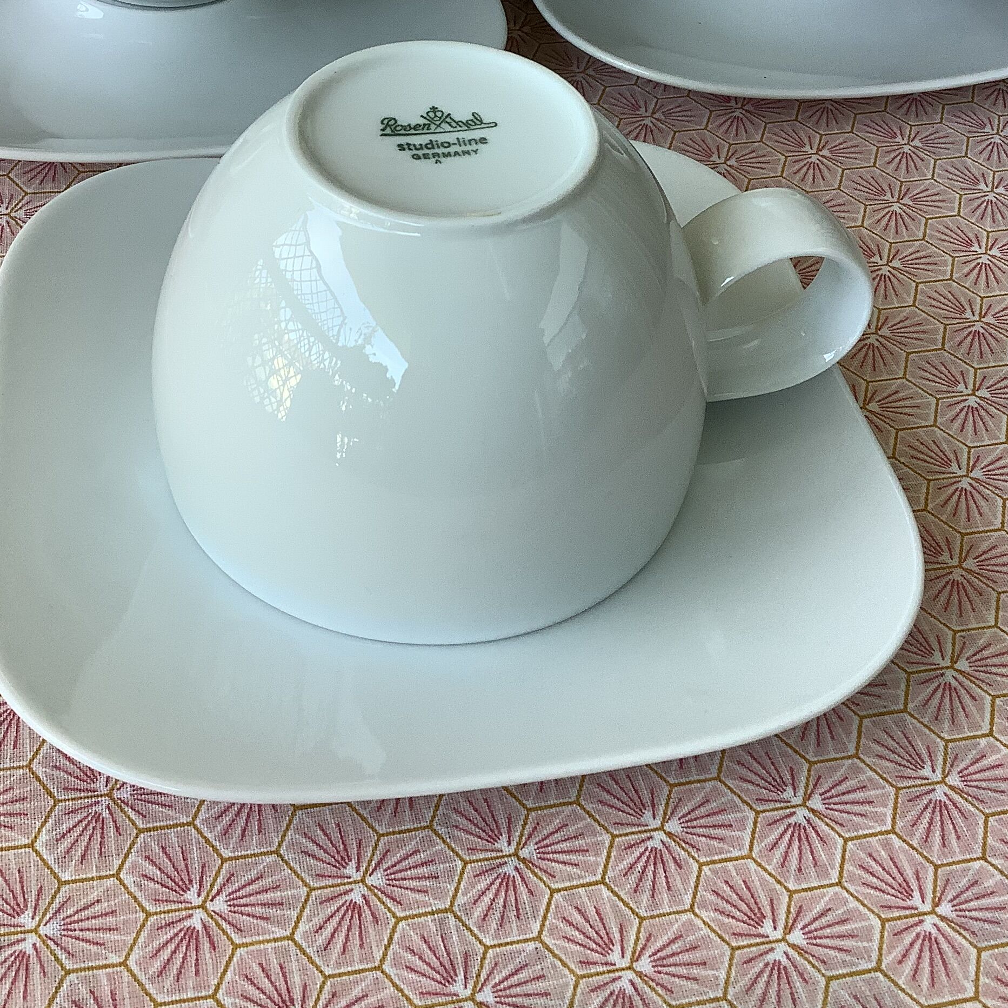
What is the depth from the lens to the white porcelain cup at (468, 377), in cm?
24.8
